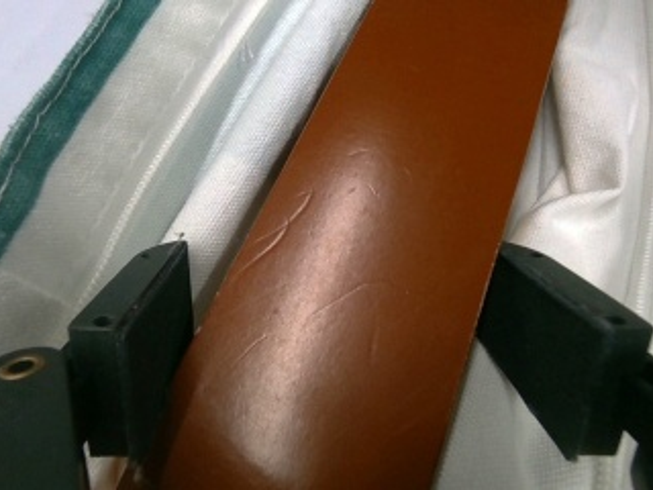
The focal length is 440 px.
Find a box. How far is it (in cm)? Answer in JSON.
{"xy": [347, 254], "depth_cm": 9.2}
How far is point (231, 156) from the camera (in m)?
0.11
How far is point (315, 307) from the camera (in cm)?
8.9
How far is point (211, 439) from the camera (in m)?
0.07
